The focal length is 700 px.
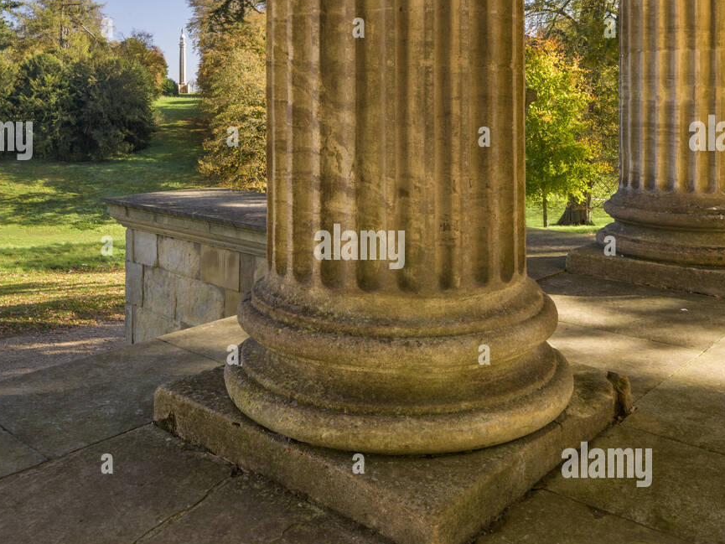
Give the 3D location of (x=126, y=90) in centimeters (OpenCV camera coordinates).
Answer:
(-1624, -1247, 4828)

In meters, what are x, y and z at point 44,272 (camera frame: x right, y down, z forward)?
(-11.76, 0.00, 25.78)

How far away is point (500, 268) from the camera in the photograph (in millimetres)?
3117

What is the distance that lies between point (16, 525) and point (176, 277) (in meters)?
7.34

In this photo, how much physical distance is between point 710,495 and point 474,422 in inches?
40.8

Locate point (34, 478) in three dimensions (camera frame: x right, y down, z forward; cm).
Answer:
(-144, 91, 304)

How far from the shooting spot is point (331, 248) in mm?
3006

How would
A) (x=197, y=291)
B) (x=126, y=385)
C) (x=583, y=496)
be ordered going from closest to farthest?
(x=583, y=496), (x=126, y=385), (x=197, y=291)

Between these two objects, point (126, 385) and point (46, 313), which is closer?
point (126, 385)

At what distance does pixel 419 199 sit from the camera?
2.91 metres

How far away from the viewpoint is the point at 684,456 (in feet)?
10.7

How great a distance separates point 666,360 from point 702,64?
3.33 meters

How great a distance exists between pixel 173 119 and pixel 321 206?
57.2 meters

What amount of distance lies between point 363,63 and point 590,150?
21.0 meters

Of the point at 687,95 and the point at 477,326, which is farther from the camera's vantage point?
the point at 687,95

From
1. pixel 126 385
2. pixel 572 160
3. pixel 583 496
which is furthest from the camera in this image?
pixel 572 160

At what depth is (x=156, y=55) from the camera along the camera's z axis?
7199cm

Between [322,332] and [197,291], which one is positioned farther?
[197,291]

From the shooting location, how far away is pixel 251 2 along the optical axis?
21.3m

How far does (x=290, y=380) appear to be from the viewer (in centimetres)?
312

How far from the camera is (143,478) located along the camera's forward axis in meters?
3.05

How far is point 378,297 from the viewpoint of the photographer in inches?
117

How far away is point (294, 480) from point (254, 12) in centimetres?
4131
